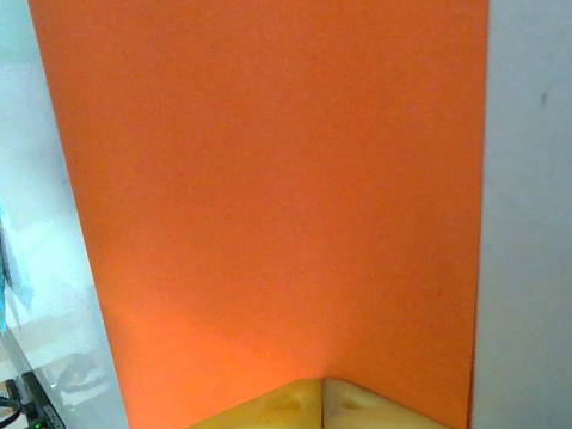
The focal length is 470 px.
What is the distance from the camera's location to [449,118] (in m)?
0.058

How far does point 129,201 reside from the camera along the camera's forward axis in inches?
5.82

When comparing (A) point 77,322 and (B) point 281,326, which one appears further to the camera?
(A) point 77,322

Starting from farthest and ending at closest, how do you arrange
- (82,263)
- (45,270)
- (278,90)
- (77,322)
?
(45,270) > (77,322) > (82,263) > (278,90)

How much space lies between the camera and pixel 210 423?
72mm

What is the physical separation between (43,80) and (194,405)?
0.469 ft

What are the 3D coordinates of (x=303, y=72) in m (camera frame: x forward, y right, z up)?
(0.075, 0.003, 0.022)

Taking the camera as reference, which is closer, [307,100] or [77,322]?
[307,100]

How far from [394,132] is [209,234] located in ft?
0.196

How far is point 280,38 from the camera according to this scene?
0.077 m

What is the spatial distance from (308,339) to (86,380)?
0.250m

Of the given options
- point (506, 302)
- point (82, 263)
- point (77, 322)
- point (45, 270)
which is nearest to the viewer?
point (506, 302)

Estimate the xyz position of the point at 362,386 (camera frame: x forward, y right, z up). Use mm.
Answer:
(83, 14, -31)

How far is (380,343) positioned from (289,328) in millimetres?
24

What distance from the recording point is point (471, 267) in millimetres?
60

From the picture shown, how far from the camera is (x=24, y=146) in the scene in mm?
255

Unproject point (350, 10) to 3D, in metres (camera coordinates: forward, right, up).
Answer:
(0.065, 0.009, 0.028)

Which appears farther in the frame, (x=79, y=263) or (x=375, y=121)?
(x=79, y=263)

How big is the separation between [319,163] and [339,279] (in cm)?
2.0

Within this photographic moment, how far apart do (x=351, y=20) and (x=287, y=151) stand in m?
0.025

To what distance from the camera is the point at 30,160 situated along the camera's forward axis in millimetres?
254

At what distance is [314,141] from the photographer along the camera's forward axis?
0.077 metres

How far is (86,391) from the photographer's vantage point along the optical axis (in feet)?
0.987
